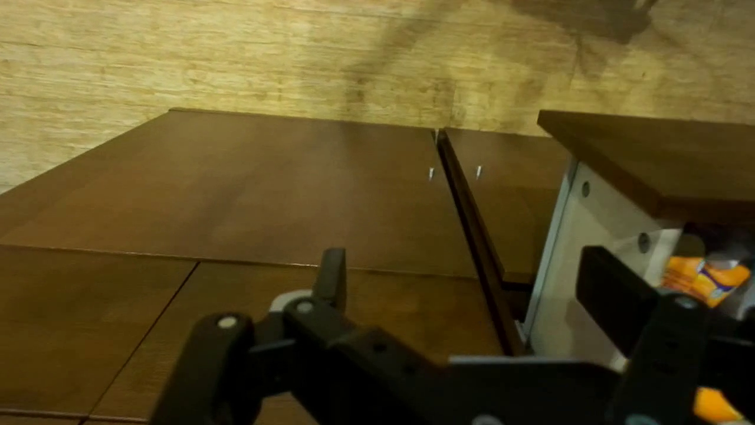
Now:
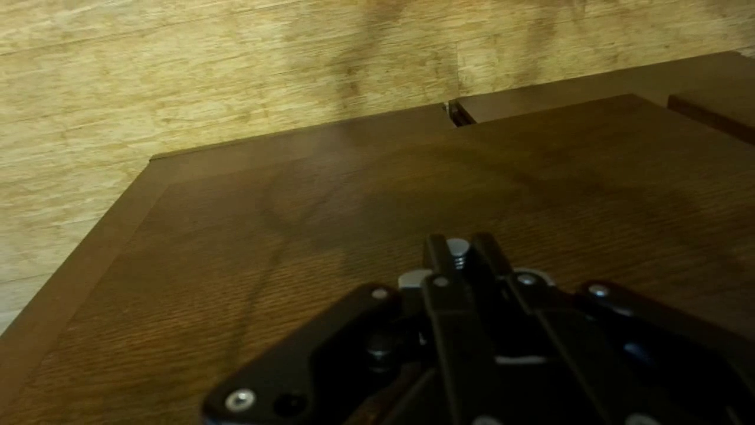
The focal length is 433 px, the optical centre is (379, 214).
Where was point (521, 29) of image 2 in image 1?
[513, 84]
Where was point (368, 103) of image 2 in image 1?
[369, 112]
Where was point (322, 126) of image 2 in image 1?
[324, 121]
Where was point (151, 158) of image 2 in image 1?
[170, 109]
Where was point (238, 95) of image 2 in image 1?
[260, 76]
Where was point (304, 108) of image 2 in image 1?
[313, 102]
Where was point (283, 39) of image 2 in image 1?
[310, 39]
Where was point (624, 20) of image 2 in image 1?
[603, 100]
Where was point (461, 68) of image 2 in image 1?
[456, 103]
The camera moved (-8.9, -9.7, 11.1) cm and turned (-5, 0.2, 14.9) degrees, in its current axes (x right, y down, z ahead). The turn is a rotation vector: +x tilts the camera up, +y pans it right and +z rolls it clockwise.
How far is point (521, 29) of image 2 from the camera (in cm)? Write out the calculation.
Same point in image 1: (513, 84)
Lens distortion: small
Corrected for the turn = (513, 84) rotated by (5, -0.2, -14.9) degrees = (472, 11)
Disparity in x = 472 − 521 = -49 px
Pixels from centre = 472 − 379 = 93 px
Depth = (focal length × move right − pixels from centre × move ahead) / disparity = (433 × (-8.9) − 93 × 11.1) / (-49) = (-3853.7 − 1032.3) / (-49) = -4886 / (-49) = 99.7 cm
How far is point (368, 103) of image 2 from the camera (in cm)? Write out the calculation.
Same point in image 1: (369, 112)
Lens distortion: small
Corrected for the turn = (369, 112) rotated by (5, -0.2, -14.9) degrees = (336, 78)
Disparity in x = 336 − 368 = -32 px
Pixels from centre = 336 − 379 = -43 px
Depth = (focal length × move right − pixels from centre × move ahead) / disparity = (433 × (-8.9) − (-43) × 11.1) / (-32) = (-3853.7 − (-477.3)) / (-32) = -3376.4 / (-32) = 105.5 cm
